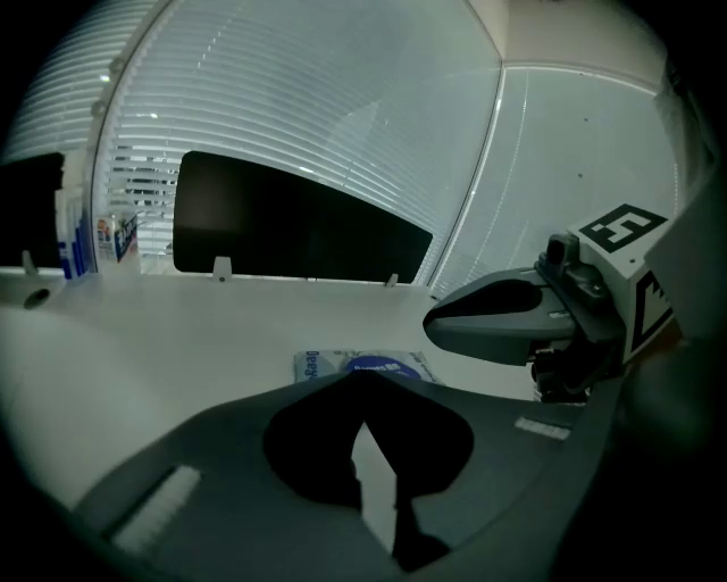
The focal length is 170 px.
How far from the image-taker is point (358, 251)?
0.49 meters

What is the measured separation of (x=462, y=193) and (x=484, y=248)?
0.897 ft

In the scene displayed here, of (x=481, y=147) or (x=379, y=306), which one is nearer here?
(x=379, y=306)

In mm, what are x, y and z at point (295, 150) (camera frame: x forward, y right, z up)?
(288, -142, 291)

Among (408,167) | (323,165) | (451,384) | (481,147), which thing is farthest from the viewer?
(481,147)

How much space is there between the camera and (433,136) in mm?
438

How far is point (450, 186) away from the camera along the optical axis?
1.991ft

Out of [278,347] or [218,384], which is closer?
[218,384]

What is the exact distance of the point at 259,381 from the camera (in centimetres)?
16.7

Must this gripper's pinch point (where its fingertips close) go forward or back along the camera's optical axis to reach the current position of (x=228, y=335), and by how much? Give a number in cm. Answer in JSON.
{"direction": "forward", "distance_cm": 9.1}

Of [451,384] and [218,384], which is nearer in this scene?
[218,384]

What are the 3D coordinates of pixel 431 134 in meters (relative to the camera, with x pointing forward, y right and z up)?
(0.429, 0.222, 0.510)

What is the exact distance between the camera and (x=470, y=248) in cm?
73.8

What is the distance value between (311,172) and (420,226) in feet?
1.48

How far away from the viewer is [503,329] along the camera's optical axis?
79mm

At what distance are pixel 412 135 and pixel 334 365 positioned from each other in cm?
62.1

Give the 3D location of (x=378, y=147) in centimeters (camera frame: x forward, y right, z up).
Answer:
(37.7, 4.0, 37.7)

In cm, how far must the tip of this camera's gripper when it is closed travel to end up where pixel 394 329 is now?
28.4

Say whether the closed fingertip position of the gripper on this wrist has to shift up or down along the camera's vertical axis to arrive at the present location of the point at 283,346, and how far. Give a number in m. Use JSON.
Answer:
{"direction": "down", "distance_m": 0.029}

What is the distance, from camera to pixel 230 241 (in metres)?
0.28

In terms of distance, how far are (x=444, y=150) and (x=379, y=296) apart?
23.03 inches

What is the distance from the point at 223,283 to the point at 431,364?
1.466ft

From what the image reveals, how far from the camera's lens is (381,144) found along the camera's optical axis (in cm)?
37.6

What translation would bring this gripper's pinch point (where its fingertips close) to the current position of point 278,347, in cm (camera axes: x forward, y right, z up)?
(11.3, -12.8, -2.9)

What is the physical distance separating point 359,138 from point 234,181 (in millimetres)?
302

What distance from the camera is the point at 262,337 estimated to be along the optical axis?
0.746 ft

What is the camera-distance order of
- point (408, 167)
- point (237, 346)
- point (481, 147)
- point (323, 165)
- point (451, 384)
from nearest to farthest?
point (237, 346), point (451, 384), point (323, 165), point (408, 167), point (481, 147)
